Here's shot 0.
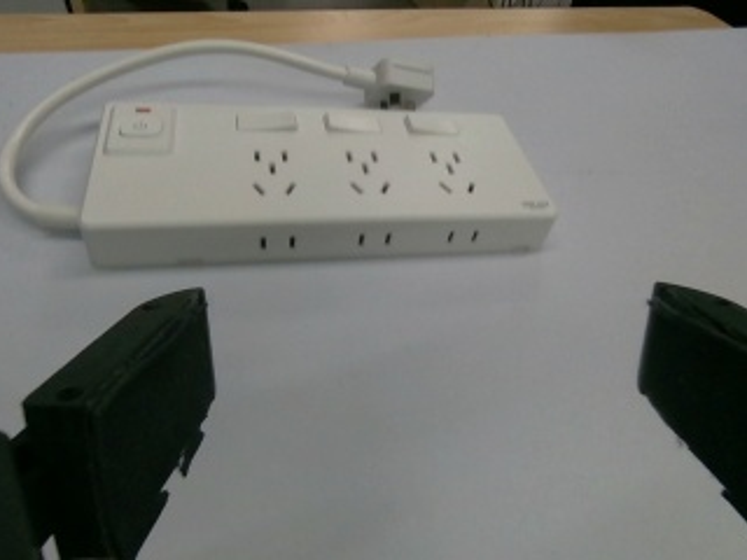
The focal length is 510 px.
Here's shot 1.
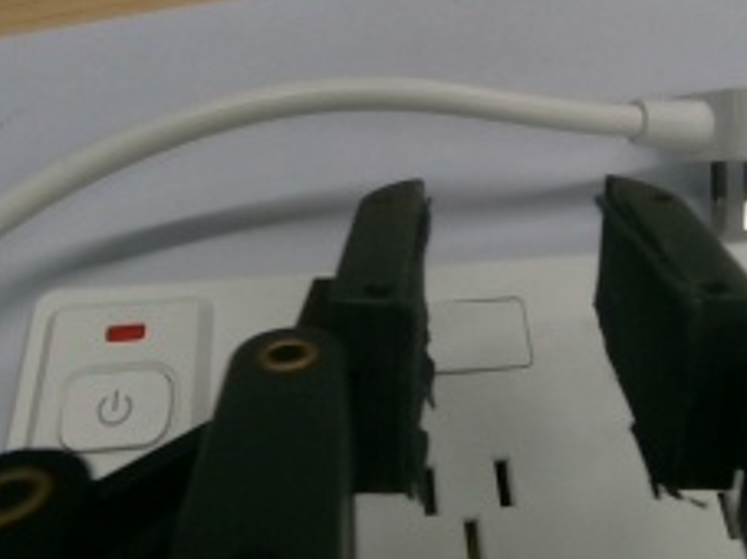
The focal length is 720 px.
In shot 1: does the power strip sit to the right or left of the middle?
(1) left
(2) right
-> (2)
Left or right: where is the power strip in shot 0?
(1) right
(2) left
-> (2)
